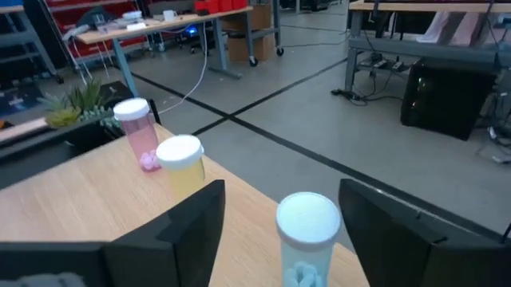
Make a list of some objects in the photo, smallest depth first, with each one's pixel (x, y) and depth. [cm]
1. yellow pill bottle: [180, 156], 14.8 cm
2. pink pill bottle: [135, 118], 20.4 cm
3. green succulent plant: [68, 116], 52.0 cm
4. green succulent plant: [87, 98], 54.4 cm
5. green succulent plant: [110, 122], 56.4 cm
6. black computer case: [448, 97], 181.3 cm
7. white mug: [169, 15], 254.8 cm
8. cardboard box: [261, 14], 335.3 cm
9. cardboard box: [263, 48], 355.7 cm
10. red plastic bin: [81, 49], 366.3 cm
11. red plastic bin: [140, 40], 443.5 cm

